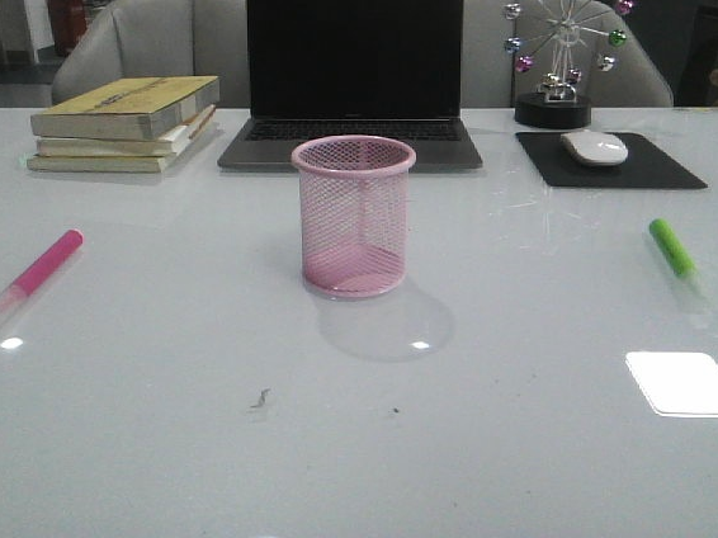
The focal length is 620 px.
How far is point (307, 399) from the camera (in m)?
0.36
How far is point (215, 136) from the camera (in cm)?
86.6
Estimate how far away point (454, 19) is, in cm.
86.1
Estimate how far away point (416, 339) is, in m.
0.41
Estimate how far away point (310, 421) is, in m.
0.34
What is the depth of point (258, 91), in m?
0.89
